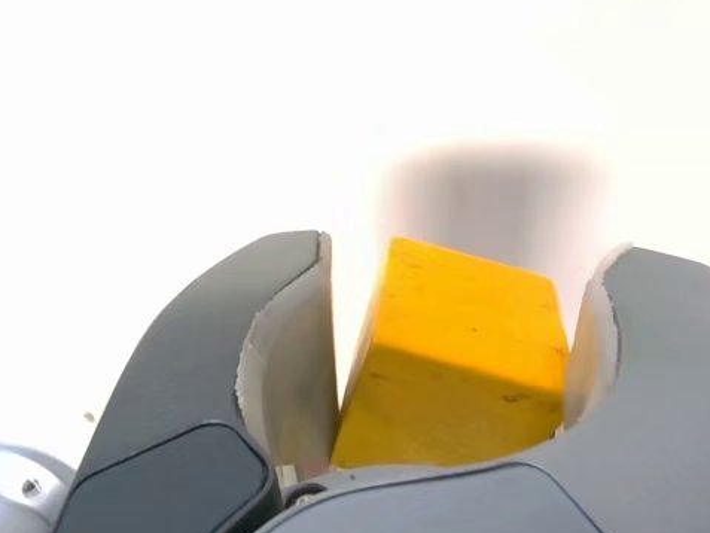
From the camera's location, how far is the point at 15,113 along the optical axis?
0.242m

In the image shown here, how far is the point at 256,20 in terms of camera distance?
220 millimetres

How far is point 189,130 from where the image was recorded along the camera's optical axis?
241 mm

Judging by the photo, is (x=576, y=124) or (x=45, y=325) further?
(x=45, y=325)

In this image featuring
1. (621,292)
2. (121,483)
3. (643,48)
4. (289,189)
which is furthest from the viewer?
(289,189)

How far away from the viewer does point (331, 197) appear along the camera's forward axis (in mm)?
252

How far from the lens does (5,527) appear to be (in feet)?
1.039

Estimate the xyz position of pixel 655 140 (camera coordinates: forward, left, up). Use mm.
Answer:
(232, -117, 49)

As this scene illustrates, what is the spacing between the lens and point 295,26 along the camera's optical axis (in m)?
0.220

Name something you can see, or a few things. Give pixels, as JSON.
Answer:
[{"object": "yellow cube", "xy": [459, 358]}]

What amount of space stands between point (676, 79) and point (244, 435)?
0.219 meters

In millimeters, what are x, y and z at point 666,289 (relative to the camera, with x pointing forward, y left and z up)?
(86, -45, -3)

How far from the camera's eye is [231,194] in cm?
25.4

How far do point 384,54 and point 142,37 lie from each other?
94 millimetres

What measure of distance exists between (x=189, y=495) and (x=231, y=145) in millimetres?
197

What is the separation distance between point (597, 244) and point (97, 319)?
0.242m

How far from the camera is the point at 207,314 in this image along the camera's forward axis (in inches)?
3.53

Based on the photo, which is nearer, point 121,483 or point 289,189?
point 121,483
